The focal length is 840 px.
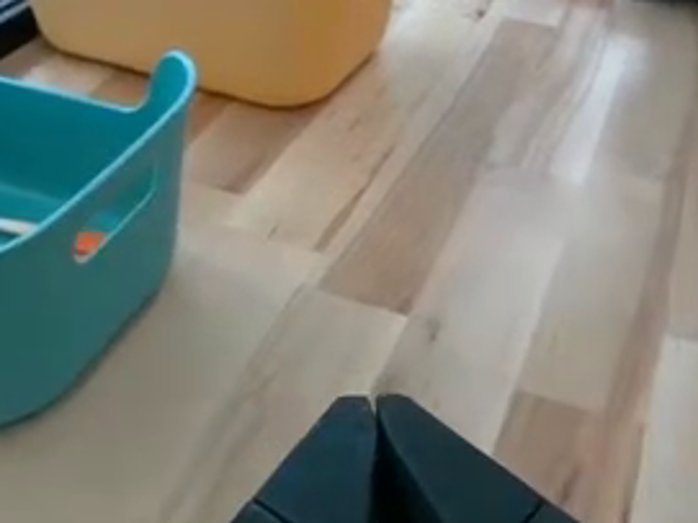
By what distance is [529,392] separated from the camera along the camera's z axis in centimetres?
28.2

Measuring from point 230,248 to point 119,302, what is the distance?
0.229ft

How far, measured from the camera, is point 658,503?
0.249 metres

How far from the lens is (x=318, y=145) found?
1.306 feet

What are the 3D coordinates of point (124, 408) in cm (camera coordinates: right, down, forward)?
(-7.3, 4.8, 26.5)

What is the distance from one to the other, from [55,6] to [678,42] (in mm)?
355

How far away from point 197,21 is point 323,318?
17.6 centimetres

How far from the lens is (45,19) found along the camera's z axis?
446mm

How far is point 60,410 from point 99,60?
248 mm

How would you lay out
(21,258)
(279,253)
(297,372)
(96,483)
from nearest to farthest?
(21,258) < (96,483) < (297,372) < (279,253)

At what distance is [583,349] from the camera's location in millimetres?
299

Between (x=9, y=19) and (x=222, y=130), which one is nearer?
(x=222, y=130)

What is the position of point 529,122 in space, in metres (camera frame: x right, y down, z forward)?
(0.089, -0.069, 0.424)

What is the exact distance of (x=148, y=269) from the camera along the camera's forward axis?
287 mm

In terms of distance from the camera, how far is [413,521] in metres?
0.078

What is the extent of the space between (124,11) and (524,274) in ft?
0.781

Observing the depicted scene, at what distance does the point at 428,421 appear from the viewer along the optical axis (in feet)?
0.310

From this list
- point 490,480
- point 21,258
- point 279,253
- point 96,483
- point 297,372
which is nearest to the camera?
point 490,480

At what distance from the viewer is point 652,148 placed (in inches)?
16.08

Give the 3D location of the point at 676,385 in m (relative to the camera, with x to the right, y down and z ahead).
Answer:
(0.111, 0.042, 0.288)

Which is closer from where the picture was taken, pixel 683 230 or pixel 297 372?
pixel 297 372

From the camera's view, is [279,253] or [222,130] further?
[222,130]

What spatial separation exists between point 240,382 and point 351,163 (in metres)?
0.144
